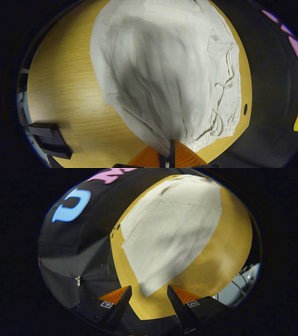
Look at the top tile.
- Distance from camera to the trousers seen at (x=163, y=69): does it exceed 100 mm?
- Yes.
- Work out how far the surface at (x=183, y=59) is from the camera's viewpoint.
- 142 mm.
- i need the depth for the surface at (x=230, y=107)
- 185 mm.
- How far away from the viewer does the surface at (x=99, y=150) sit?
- 98 mm.
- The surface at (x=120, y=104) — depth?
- 105 mm.
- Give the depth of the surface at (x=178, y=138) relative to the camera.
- 129 mm.
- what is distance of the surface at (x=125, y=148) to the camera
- 110 mm.
